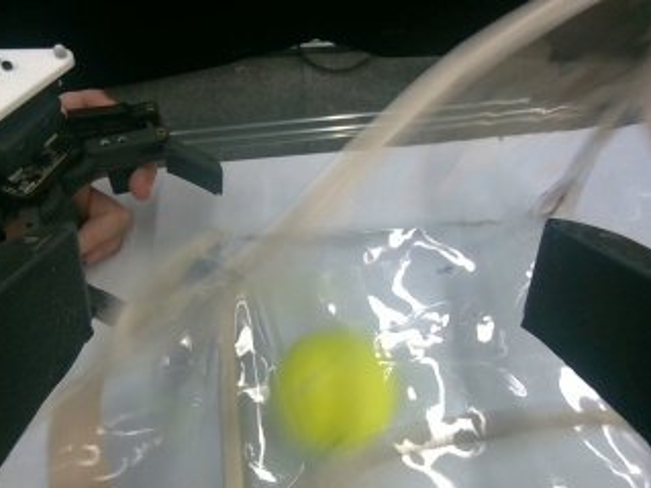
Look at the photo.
| the yellow tennis ball at [333, 388] width | 7.7cm |
